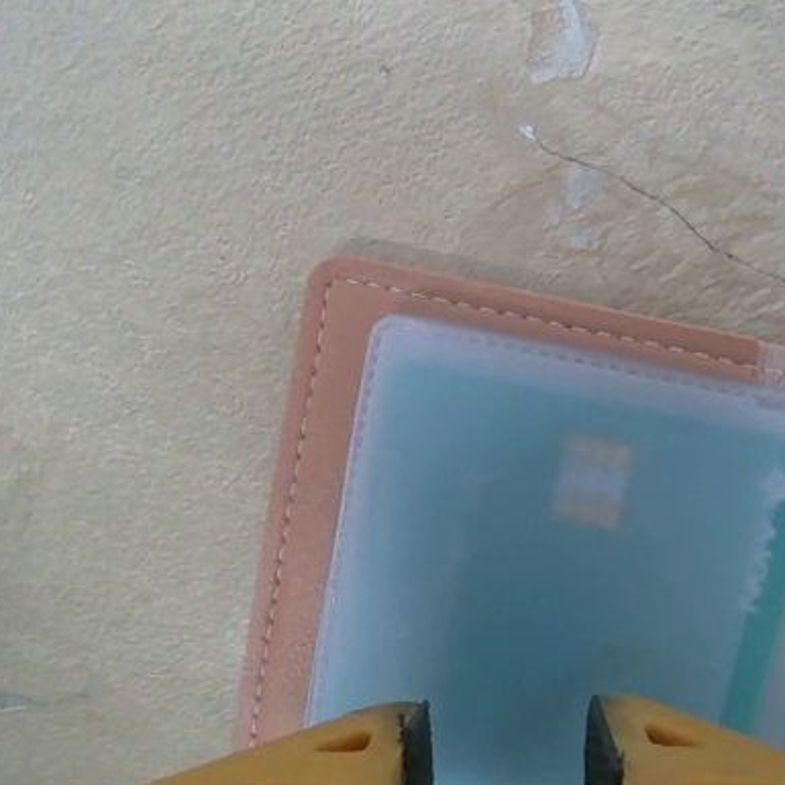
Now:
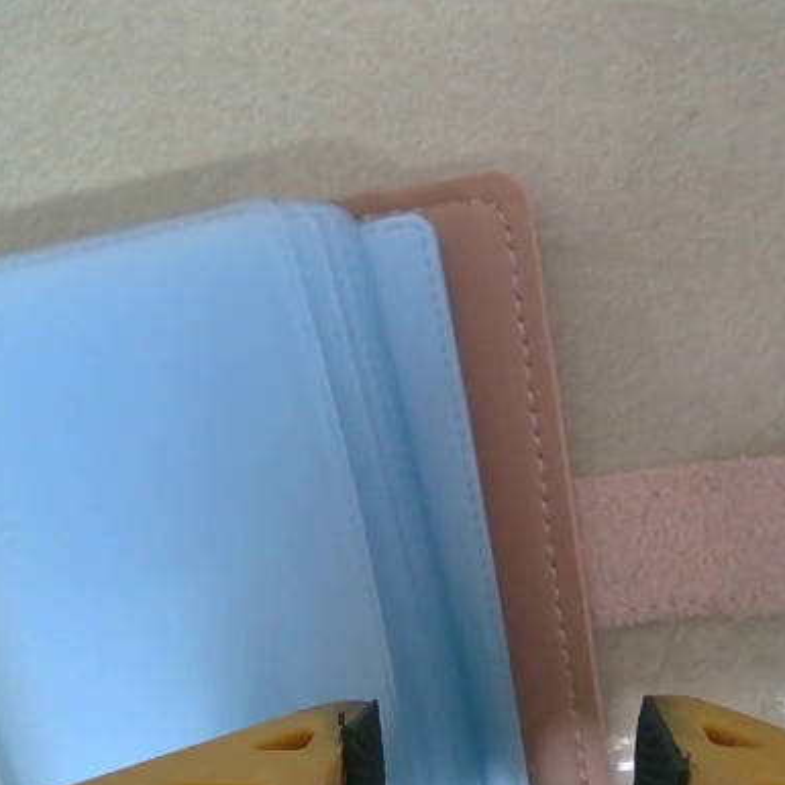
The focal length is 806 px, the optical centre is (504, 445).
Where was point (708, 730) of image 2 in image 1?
on the gripper
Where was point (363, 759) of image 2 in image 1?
on the gripper
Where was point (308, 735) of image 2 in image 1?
on the gripper
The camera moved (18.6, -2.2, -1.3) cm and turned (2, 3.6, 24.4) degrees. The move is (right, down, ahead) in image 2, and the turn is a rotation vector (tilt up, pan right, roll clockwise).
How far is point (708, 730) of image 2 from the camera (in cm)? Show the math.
Same point in image 1: it moves with the camera, so can't triangulate
Depth ≈ 8.2 cm
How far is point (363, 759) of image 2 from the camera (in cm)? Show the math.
Same point in image 1: it moves with the camera, so can't triangulate
Depth ≈ 8.6 cm
